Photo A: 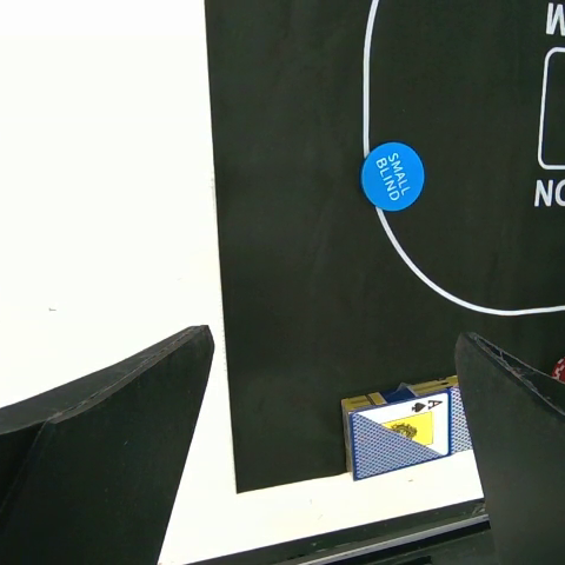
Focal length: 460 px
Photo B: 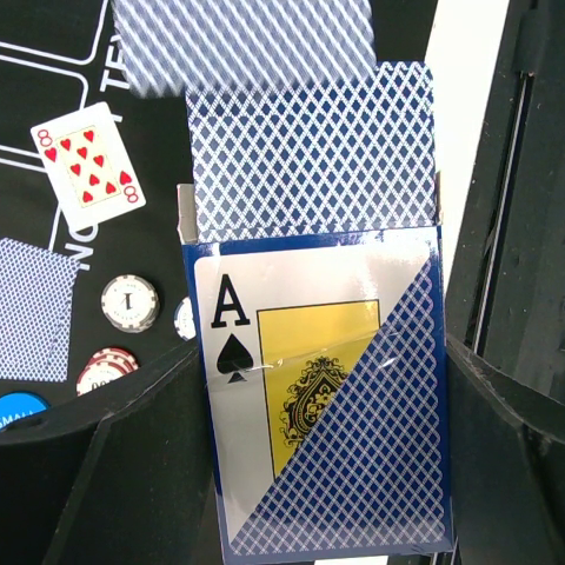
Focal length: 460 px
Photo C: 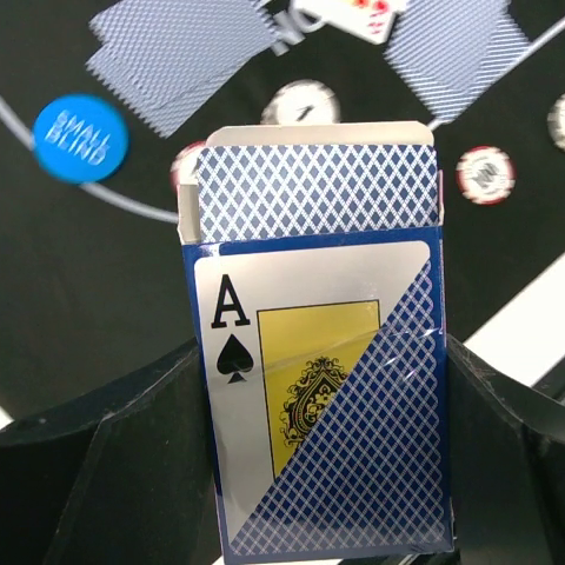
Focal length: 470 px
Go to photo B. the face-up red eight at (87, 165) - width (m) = 0.063
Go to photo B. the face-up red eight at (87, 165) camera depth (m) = 0.359
